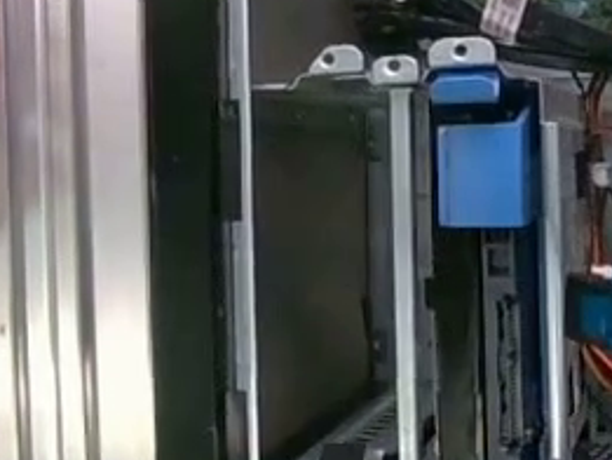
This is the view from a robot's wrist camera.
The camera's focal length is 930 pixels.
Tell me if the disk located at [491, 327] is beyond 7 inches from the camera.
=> Yes
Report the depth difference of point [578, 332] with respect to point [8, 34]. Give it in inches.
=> -11.6 inches, approximately.
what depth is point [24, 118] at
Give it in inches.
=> I'd estimate 19.1 inches.
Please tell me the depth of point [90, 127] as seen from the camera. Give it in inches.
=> Close to 18.5 inches.
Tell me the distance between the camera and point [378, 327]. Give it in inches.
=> 16.0 inches from the camera.
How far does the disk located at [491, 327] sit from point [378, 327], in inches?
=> It comes to 6.6 inches.
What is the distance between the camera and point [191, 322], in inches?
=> It's 9.8 inches away.
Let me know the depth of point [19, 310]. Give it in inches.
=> It's about 19.6 inches away.
